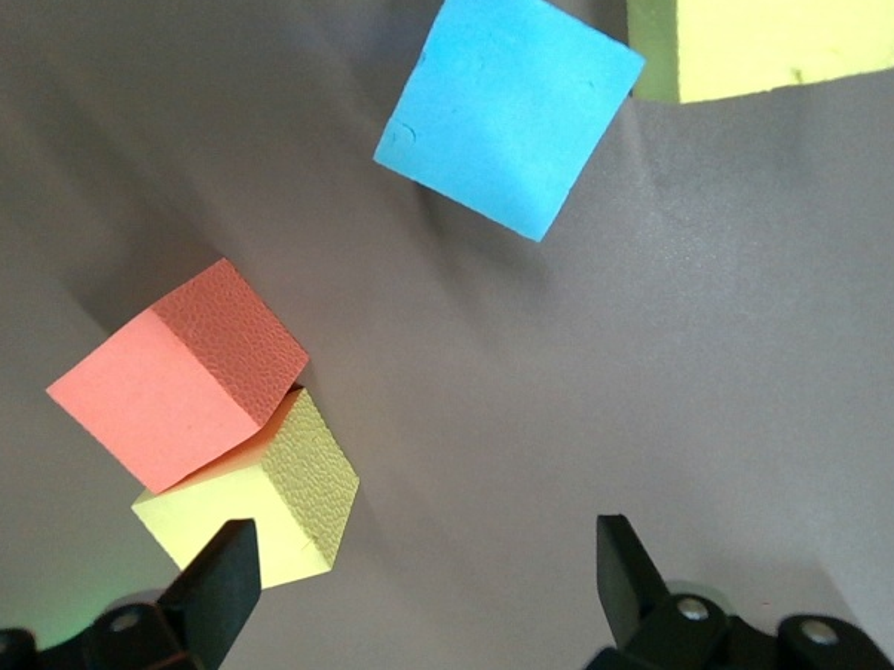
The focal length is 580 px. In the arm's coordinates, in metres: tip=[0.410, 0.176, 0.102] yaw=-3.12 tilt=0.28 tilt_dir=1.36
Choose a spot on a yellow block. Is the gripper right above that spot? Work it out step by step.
Yellow block: pixel (725, 27)
Where the gripper would land: (455, 357)
Error right in the image ~ 0.079 m
Error up in the image ~ 0.131 m
Image right, in the arm's axes = (cos(yaw), sin(yaw)) = (cos(-3.12), sin(-3.12)) = (-1.000, -0.022)
Image up, in the arm's axes = (-sin(yaw), cos(yaw)) = (0.022, -1.000)
Move = error right * image right + error up * image up = 0.079 * (-1.000, -0.022) + 0.131 * (0.022, -1.000) = (-0.076, -0.133) m
Goal = tip + move = (0.410, 0.176) + (-0.076, -0.133) = (0.334, 0.043) m
Distance to move = sqrt((-0.076)**2 + (-0.133)**2) = 0.153 m
Lined up (within 0.02 m)? 0.153 >= 0.02, so no
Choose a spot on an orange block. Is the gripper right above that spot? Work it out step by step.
Orange block: pixel (187, 381)
Where the gripper would land: (455, 357)
Error right in the image ~ -0.094 m
Error up in the image ~ 0.018 m (measured in the arm's xy plane; from this camera angle, the point appears below the landing spot)
Image right, in the arm's axes = (cos(yaw), sin(yaw)) = (cos(-3.12), sin(-3.12)) = (-1.000, -0.022)
Image up, in the arm's axes = (-sin(yaw), cos(yaw)) = (0.022, -1.000)
Move = error right * image right + error up * image up = -0.094 * (-1.000, -0.022) + 0.018 * (0.022, -1.000) = (0.094, -0.016) m
Goal = tip + move = (0.410, 0.176) + (0.094, -0.016) = (0.504, 0.160) m
Distance to move = sqrt(0.094**2 + (-0.016)**2) = 0.095 m
Lined up (within 0.02 m)? 0.095 >= 0.02, so no
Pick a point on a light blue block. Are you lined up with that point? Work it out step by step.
Light blue block: pixel (514, 91)
Where the gripper would land: (455, 357)
Error right in the image ~ 0.022 m
Error up in the image ~ 0.115 m
Image right, in the arm's axes = (cos(yaw), sin(yaw)) = (cos(-3.12), sin(-3.12)) = (-1.000, -0.022)
Image up, in the arm's axes = (-sin(yaw), cos(yaw)) = (0.022, -1.000)
Move = error right * image right + error up * image up = 0.022 * (-1.000, -0.022) + 0.115 * (0.022, -1.000) = (-0.019, -0.115) m
Goal = tip + move = (0.410, 0.176) + (-0.019, -0.115) = (0.391, 0.061) m
Distance to move = sqrt((-0.019)**2 + (-0.115)**2) = 0.117 m
Lined up (within 0.02 m)? 0.117 >= 0.02, so no
